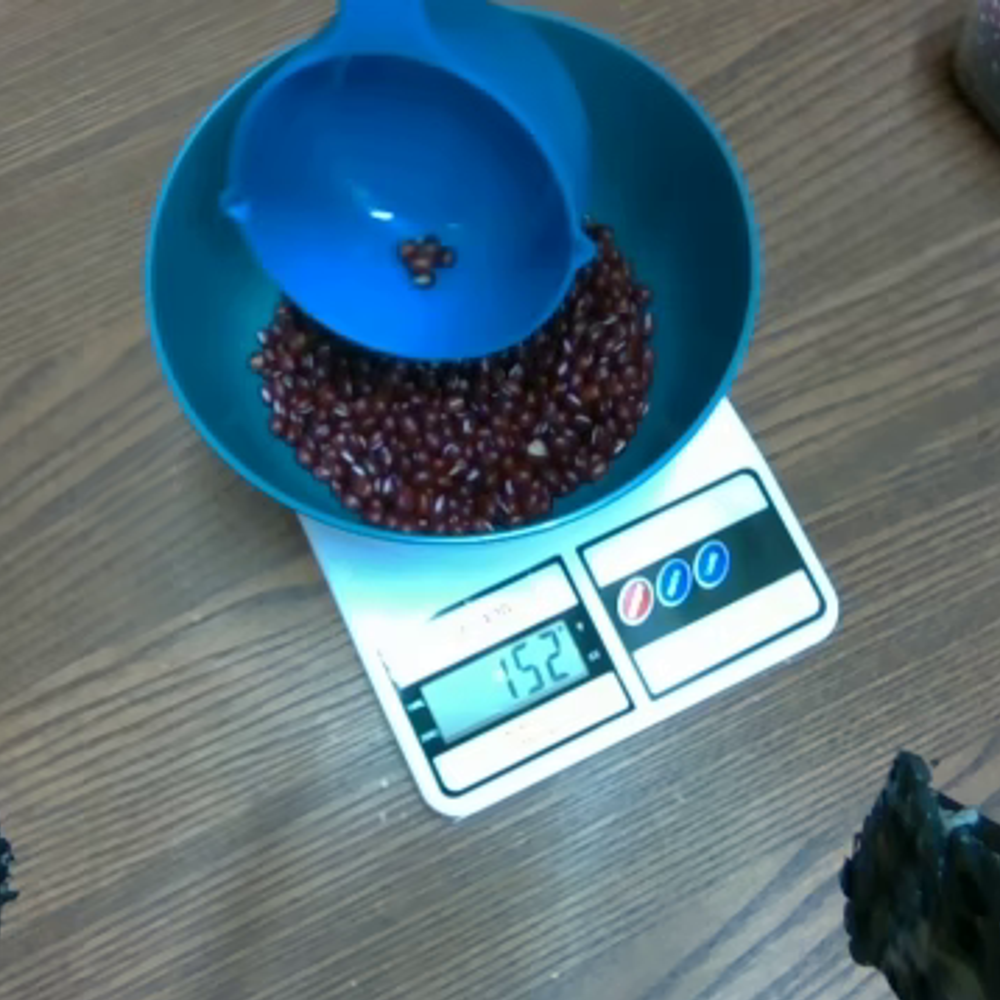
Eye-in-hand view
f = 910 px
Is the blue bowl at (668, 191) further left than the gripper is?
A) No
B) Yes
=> A
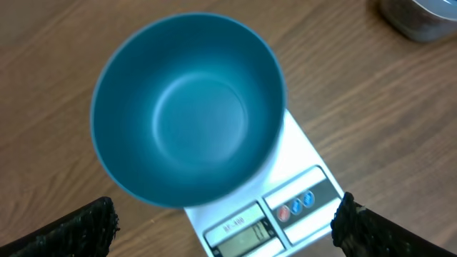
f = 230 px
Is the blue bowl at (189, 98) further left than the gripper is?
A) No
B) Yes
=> B
